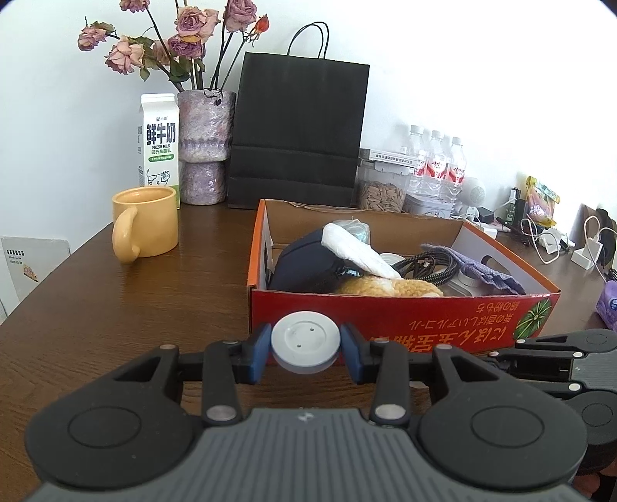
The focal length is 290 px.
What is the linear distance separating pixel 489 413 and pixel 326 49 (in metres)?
0.708

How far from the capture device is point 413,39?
21.22 inches

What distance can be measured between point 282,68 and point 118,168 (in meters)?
0.482

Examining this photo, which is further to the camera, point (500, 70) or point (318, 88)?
point (500, 70)

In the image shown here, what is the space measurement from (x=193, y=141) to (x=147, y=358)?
51.9 centimetres

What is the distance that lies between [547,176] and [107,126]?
138.4cm

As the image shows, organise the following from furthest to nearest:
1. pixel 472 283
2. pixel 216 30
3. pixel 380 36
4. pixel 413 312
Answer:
pixel 380 36 → pixel 216 30 → pixel 472 283 → pixel 413 312

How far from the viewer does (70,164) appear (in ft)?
1.901

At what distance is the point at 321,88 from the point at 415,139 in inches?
10.97

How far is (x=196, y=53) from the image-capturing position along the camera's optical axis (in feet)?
1.270

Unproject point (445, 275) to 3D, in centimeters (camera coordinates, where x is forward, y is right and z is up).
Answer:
(27.9, 14.7, -1.9)

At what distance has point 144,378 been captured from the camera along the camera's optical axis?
0.079m

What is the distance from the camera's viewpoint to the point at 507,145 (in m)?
0.672

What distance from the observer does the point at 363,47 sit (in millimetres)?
548

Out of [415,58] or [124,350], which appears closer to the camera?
[124,350]

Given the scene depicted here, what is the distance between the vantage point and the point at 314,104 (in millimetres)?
511

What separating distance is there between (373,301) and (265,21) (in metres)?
0.447

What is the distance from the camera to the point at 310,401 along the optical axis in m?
0.188

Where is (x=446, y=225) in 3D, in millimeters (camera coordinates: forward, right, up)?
(427, 226, 52)

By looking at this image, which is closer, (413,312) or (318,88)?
(413,312)

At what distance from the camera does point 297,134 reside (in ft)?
1.751

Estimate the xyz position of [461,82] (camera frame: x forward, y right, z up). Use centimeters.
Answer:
(59.2, 42.1, 47.5)

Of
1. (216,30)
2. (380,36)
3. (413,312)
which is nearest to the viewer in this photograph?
(413,312)
